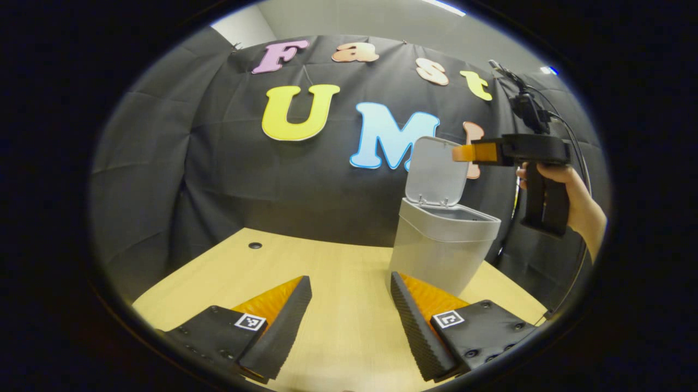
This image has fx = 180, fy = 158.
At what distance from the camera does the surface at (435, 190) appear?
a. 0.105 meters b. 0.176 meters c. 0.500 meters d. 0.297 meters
c

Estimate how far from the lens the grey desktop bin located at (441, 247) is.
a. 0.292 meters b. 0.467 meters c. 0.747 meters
a

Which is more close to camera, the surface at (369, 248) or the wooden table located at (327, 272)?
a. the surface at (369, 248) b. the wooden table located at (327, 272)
b

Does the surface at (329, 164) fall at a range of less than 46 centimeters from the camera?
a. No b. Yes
a

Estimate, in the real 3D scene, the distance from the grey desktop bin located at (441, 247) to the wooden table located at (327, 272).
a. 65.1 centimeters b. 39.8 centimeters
b

